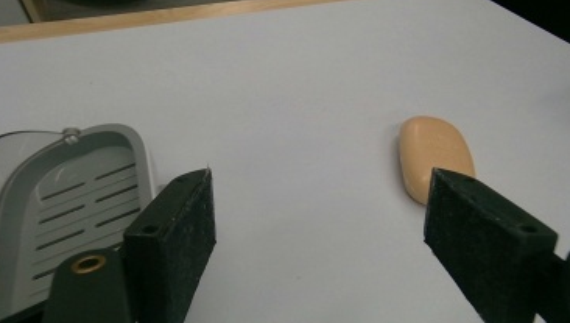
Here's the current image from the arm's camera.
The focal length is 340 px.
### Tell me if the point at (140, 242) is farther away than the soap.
no

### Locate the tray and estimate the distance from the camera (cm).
(70, 209), 18.8 centimetres

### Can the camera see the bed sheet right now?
no

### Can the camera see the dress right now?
no

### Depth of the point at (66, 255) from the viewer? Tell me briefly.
Approximately 17.1 centimetres.

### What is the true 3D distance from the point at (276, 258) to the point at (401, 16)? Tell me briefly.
approx 40.6 centimetres

